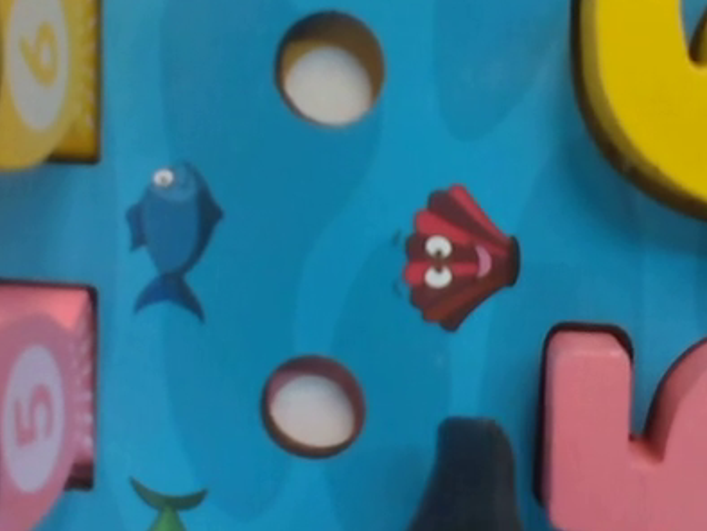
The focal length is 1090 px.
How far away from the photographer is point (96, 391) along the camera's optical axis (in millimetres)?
126

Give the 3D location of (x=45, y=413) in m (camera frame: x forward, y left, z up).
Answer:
(0.113, 0.031, -0.015)

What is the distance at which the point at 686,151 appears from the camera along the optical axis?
0.106 m

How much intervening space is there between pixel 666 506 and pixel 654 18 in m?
0.049

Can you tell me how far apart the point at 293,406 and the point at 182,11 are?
0.147 feet

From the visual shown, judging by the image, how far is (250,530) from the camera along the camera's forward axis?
0.126 metres

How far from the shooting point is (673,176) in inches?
4.18

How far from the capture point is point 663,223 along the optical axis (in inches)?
4.53

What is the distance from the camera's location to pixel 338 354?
0.121m

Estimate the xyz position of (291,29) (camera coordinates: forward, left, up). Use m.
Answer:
(0.117, 0.007, 0.025)

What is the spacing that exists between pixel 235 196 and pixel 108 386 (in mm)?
26

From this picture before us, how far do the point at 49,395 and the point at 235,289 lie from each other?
22 millimetres

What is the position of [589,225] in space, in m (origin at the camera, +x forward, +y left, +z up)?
(0.116, -0.025, 0.004)

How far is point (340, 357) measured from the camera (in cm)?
12.1

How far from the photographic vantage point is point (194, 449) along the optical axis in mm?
125

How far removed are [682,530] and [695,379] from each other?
16 millimetres

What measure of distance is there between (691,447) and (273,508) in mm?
47

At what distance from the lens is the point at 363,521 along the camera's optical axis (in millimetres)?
124
